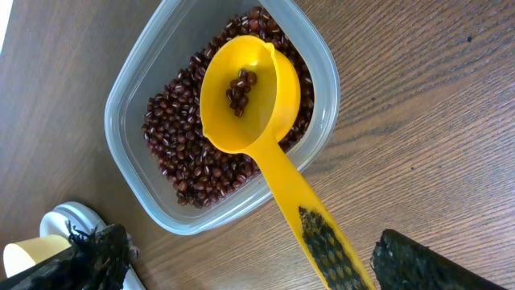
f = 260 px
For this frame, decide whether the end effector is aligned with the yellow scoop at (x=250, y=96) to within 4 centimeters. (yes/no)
yes
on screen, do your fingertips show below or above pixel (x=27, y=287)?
above
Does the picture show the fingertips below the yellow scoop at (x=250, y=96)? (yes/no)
yes
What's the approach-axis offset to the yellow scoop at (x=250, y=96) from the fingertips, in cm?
approx. 10 centimeters
